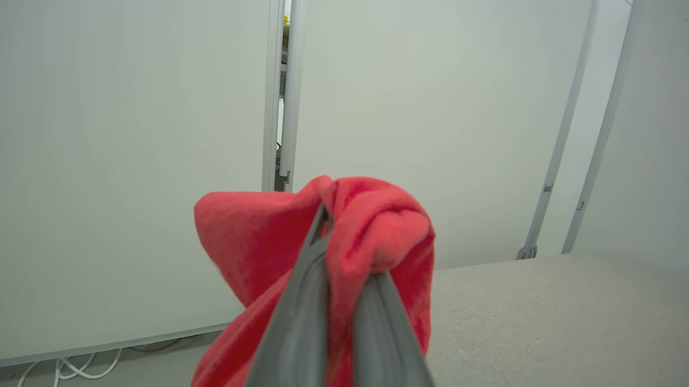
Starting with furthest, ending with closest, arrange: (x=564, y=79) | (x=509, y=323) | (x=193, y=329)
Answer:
1. (x=564, y=79)
2. (x=193, y=329)
3. (x=509, y=323)

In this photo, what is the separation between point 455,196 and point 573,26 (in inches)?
30.22

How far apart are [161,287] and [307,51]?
0.649m

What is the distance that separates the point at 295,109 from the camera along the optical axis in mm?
627

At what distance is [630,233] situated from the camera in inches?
33.40

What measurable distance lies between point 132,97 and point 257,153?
0.257 meters

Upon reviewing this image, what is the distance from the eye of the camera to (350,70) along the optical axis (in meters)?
0.649

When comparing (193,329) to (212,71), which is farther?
(193,329)

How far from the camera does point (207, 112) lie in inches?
21.83

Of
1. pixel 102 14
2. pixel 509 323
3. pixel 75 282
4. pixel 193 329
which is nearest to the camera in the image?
pixel 509 323

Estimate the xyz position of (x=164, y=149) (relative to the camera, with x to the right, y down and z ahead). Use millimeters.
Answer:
(-368, -87, 541)

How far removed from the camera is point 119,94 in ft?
1.591

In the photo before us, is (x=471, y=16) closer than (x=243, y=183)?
No

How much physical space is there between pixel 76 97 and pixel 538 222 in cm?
155.8

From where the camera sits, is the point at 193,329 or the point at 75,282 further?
the point at 193,329

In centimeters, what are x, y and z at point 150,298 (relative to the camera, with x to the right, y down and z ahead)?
(-45.0, 25.3, 60.7)

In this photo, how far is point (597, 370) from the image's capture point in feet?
0.995

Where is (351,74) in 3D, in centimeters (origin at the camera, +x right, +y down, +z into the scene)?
(2.4, -29.1, 65.3)

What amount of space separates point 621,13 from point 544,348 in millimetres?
1240

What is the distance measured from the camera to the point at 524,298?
0.446 m

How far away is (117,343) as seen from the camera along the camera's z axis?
60.2 centimetres

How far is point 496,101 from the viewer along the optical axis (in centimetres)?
86.2

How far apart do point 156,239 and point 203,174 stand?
0.179 m
